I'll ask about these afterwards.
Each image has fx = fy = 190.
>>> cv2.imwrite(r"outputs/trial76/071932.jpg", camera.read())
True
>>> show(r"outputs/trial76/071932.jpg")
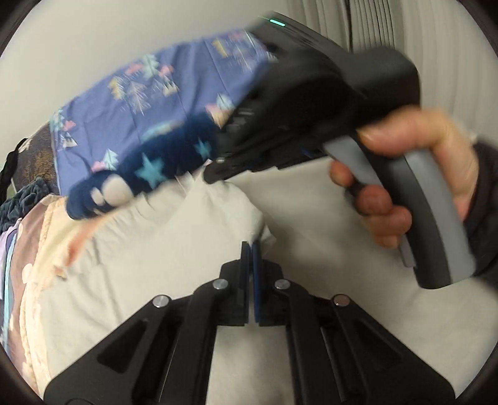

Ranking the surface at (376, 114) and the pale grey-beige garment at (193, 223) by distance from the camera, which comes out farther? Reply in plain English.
From the camera's viewpoint, the farther of the surface at (376, 114) and the pale grey-beige garment at (193, 223) is the pale grey-beige garment at (193, 223).
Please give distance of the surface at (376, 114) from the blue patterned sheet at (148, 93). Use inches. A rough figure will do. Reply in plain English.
As the crow flies, the surface at (376, 114) to the blue patterned sheet at (148, 93) is 39 inches.
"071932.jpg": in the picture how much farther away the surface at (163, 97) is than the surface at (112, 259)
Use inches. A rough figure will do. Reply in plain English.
The surface at (163, 97) is more remote from the camera than the surface at (112, 259) by 23 inches.
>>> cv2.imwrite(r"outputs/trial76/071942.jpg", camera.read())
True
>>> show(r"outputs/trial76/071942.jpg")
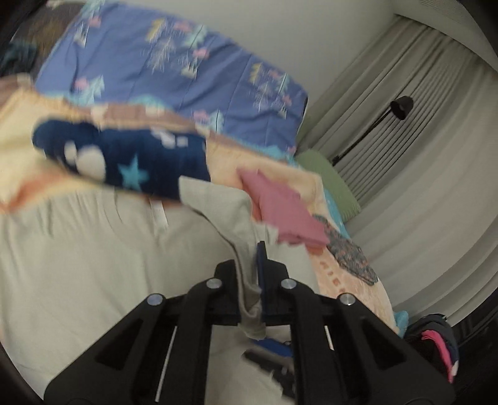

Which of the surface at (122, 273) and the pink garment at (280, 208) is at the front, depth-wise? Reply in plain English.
Of the pink garment at (280, 208) and the surface at (122, 273), the one nearer the lens is the surface at (122, 273).
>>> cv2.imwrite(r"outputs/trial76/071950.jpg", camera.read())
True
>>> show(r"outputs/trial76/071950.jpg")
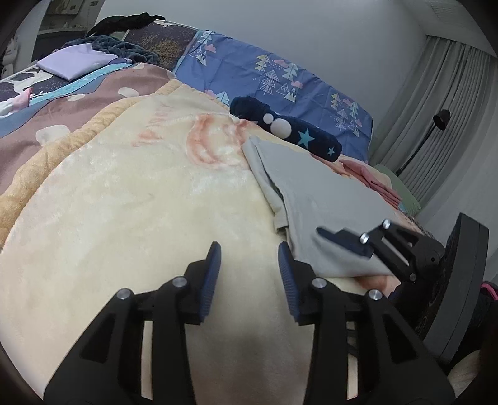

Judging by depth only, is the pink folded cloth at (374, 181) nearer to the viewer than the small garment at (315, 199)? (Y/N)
N
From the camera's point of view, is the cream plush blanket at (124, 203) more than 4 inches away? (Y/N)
Y
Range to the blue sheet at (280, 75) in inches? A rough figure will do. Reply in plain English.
The estimated depth of the blue sheet at (280, 75) from the camera is 40 inches.
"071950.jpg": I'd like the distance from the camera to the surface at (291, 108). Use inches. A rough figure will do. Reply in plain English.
The camera sees the surface at (291, 108) at a depth of 43 inches.
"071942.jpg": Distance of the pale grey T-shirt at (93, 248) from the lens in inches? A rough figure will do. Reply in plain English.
The camera sees the pale grey T-shirt at (93, 248) at a depth of 7 inches.
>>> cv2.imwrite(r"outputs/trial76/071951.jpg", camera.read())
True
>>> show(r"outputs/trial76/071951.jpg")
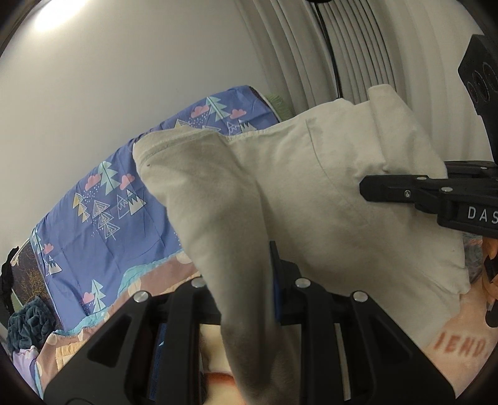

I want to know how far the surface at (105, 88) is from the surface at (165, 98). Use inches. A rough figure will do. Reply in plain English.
In the real scene, the surface at (105, 88) and the surface at (165, 98) are separated by 14 inches, point to point.
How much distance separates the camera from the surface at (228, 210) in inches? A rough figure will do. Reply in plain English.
The distance from the camera to the surface at (228, 210) is 4 inches.
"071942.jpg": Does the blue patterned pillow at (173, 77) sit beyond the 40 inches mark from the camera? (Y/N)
N
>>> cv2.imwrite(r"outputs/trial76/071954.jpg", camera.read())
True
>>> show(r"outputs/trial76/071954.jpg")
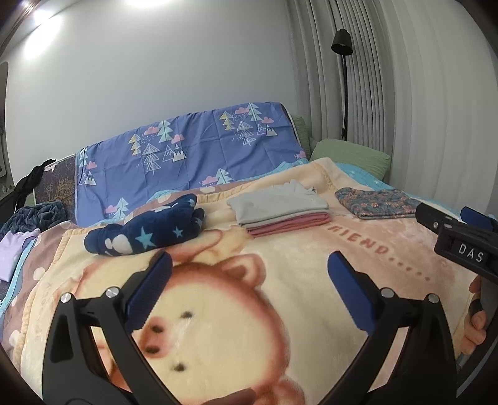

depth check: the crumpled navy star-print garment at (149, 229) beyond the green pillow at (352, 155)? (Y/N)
N
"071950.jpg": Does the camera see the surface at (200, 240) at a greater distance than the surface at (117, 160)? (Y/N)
N
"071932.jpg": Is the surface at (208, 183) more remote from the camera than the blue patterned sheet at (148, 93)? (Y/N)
N
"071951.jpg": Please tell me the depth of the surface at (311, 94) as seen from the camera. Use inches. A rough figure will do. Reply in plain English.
The surface at (311, 94) appears at a camera distance of 38 inches.
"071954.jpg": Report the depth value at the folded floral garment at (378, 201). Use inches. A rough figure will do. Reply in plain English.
The range from the camera to the folded floral garment at (378, 201) is 18 inches.
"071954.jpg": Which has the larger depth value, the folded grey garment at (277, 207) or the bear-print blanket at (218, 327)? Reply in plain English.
In terms of distance to the camera, between the folded grey garment at (277, 207) and the bear-print blanket at (218, 327) the larger belongs to the folded grey garment.
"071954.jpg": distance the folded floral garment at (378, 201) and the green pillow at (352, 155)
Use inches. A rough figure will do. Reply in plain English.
The distance of the folded floral garment at (378, 201) from the green pillow at (352, 155) is about 23 inches.
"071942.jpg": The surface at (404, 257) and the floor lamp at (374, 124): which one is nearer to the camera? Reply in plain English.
Comparing how far the surface at (404, 257) and the floor lamp at (374, 124) are from the camera, the nearer is the surface at (404, 257).
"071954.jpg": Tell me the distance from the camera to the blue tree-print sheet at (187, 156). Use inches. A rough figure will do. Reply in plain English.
The depth at the blue tree-print sheet at (187, 156) is 41 inches.
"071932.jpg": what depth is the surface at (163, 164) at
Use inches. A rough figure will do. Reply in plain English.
The estimated depth of the surface at (163, 164) from the camera is 11 inches.
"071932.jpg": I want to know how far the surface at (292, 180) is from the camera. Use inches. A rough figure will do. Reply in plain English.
The surface at (292, 180) is at a depth of 10 inches.
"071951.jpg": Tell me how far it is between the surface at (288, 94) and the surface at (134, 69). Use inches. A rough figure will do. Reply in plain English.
The surface at (288, 94) and the surface at (134, 69) are 38 inches apart.
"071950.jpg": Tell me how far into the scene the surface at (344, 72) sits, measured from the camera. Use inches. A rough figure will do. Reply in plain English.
Seen from the camera, the surface at (344, 72) lies at a depth of 45 inches.
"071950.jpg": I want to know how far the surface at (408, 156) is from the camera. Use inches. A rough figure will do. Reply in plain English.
The estimated depth of the surface at (408, 156) from the camera is 45 inches.
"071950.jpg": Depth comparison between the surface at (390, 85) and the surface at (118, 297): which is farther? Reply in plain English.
Comparing the surface at (118, 297) and the surface at (390, 85), the more distant object is the surface at (390, 85).
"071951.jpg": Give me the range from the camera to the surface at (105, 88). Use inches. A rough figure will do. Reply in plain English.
Looking through the camera, the surface at (105, 88) is about 24 inches away.
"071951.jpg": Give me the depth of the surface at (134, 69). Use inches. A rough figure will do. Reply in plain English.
The distance from the camera to the surface at (134, 69) is 27 inches.
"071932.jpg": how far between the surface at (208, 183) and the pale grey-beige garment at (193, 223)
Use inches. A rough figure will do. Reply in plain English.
The distance separating the surface at (208, 183) and the pale grey-beige garment at (193, 223) is roughly 2 inches.
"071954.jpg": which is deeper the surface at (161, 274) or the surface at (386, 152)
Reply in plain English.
Of the surface at (161, 274) and the surface at (386, 152), the camera is farther from the surface at (386, 152).
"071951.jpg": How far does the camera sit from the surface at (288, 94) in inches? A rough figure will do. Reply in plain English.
From where the picture was taken, the surface at (288, 94) is about 44 inches away.
